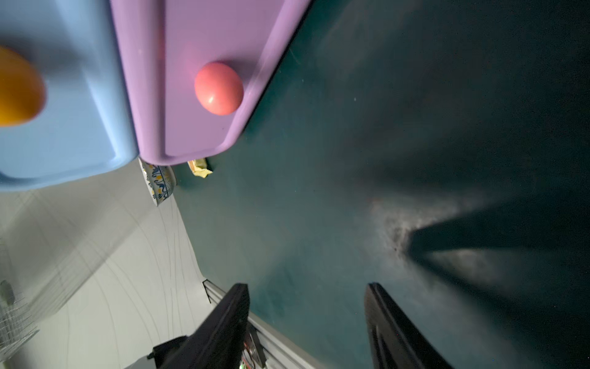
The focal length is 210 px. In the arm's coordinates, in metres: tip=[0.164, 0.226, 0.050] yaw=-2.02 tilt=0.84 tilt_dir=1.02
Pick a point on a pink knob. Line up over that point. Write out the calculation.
Pink knob: pixel (219, 89)
Going straight down, the gripper lands at: (362, 254)
Offset right in the picture ≈ -0.058 m
Offset up in the picture ≈ 0.084 m
Picture right, in the arm's axes = (cos(yaw), sin(yaw)) = (cos(-2.02), sin(-2.02)) = (-0.434, -0.901)
Picture up, in the arm's axes = (-sin(yaw), cos(yaw)) = (0.901, -0.434)
Move = offset right × picture right + offset up × picture up = -0.058 × (-0.434, -0.901) + 0.084 × (0.901, -0.434) = (0.101, 0.016) m
New position = tip + move = (0.164, 0.226) + (0.101, 0.016) = (0.265, 0.242) m
Distance to move = √(0.101² + 0.016²) = 0.102 m
Lined up before the move (within 0.02 m)? 0.102 ≥ 0.02, so no
